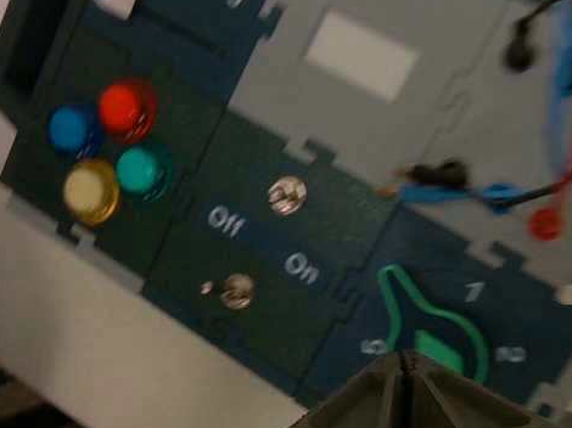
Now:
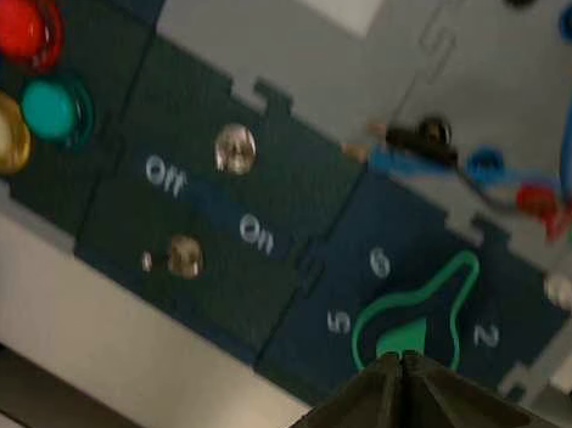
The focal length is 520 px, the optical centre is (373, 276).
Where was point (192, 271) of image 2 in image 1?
[244, 305]
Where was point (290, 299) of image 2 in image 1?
[329, 327]
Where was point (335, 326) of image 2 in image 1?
[368, 348]
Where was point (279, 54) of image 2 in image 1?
[325, 118]
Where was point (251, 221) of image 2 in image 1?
[298, 259]
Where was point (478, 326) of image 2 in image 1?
[502, 345]
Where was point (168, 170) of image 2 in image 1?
[229, 217]
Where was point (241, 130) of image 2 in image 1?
[292, 180]
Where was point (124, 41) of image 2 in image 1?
[202, 116]
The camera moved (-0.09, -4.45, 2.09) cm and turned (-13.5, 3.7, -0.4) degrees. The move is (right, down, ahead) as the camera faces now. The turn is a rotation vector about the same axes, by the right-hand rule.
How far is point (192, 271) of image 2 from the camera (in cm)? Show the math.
Same point in image 1: (244, 305)
Lens distortion: small
With the camera's turn undone = (244, 305) rotated by (13.5, -3.7, 0.4) degrees = (206, 180)
Parallax in y = 180 - 271 = -91 px
Pixels from centre = 180 - 276 = -96 px
Depth = (focal length * move down - pixels from centre * move ahead) / parallax = (520 * (-4.45) - (-96) * 2.09) / (-91) = (-2314 - (-200.64)) / (-91) = -2113.36 / (-91) = 23.2 cm
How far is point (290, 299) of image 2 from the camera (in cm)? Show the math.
Same point in image 1: (329, 327)
Lens distortion: small
With the camera's turn undone = (329, 327) rotated by (13.5, -3.7, 0.4) degrees = (295, 203)
Parallax in y = 203 - 299 = -96 px
Pixels from centre = 203 - 276 = -73 px
Depth = (focal length * move down - pixels from centre * move ahead) / parallax = (520 * (-4.45) - (-73) * 2.09) / (-96) = (-2314 - (-152.57)) / (-96) = -2161.43 / (-96) = 22.5 cm
